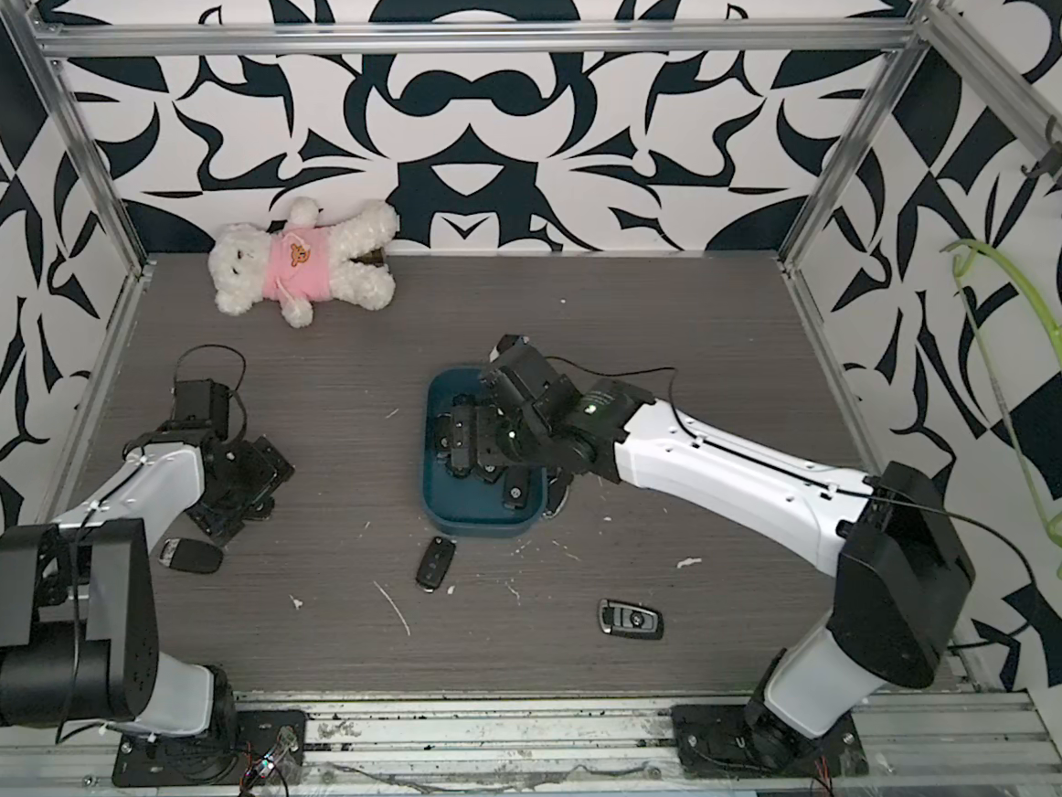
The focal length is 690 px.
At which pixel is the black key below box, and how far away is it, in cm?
(436, 558), 87.3 cm
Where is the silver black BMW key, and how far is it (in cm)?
(627, 620), 82.8 cm
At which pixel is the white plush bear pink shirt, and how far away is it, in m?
(298, 265), 1.102 m
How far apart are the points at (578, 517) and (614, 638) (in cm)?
15.5
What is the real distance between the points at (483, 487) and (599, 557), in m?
0.173
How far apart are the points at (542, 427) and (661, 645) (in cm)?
38.4
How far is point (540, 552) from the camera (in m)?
0.894
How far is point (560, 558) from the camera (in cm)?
89.4
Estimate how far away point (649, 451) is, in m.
0.557
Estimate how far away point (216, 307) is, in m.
1.126
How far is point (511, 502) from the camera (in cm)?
92.3
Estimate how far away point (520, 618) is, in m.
0.846
